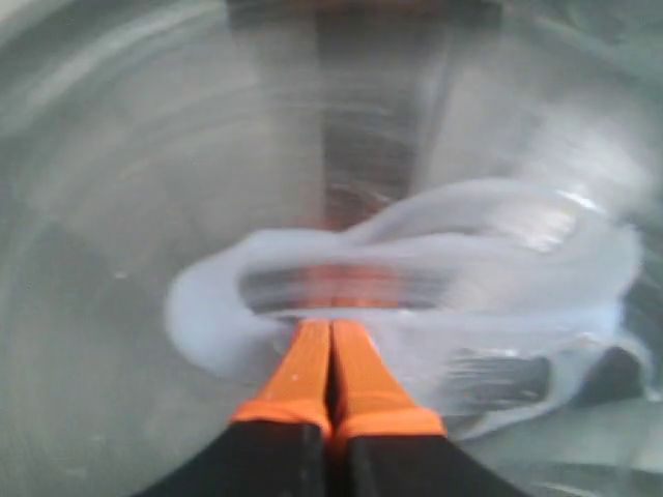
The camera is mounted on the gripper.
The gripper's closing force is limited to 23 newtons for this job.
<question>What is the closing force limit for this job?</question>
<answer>The closing force limit is 23 newtons.</answer>
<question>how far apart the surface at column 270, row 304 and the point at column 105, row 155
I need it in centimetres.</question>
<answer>approx. 5.1 cm</answer>
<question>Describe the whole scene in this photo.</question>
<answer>A gripper with orange fingertips and dark bases reaches in from the bottom edge. In front of it is a pale, whitish looped object that looks shiny and translucent, against a glossy grey surface with curved streaks. The picture is quite blurry.</answer>
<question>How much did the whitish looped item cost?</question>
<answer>Can't tell from the photo.</answer>
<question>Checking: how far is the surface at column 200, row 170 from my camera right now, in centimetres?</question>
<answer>approx. 11.6 cm</answer>
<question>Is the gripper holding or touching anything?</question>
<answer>The fingertips look closed and overlap the pale looped item, but it isn't clear whether they are gripping or touching it.</answer>
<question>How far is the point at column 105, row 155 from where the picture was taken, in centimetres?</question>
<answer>approx. 11.4 cm</answer>
